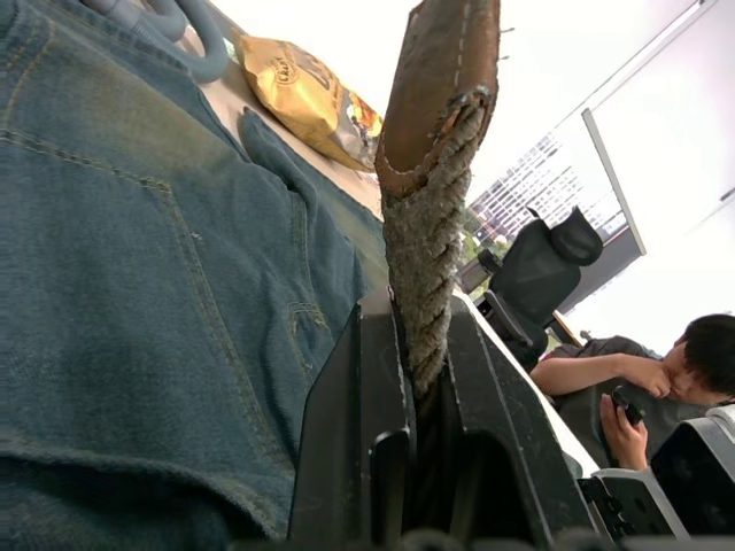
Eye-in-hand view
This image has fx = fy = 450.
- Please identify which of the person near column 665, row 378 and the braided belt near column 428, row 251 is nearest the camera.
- The braided belt is closest.
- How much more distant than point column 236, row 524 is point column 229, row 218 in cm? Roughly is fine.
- Just about 13 centimeters.
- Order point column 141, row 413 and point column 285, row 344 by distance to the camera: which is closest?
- Point column 141, row 413, I think.
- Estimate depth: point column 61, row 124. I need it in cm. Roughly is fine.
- Looks like 21 centimeters.
